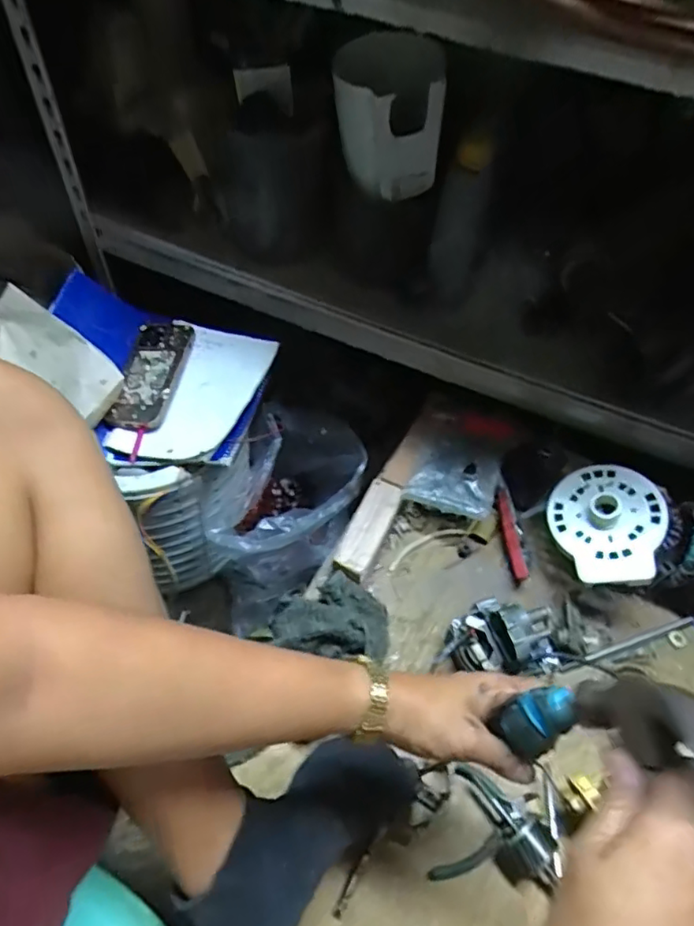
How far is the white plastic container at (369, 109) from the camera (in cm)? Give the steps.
Edge pixels: (389, 31), (389, 201)
Real size ≈ 19.8 cm
Size in the image = 201 − 31 = 170 px
Focal length ≈ 590 px
Distance from the camera = focal length × real size ÷ size in the image = 590 × 19.8 ÷ 170 = 68.7 cm
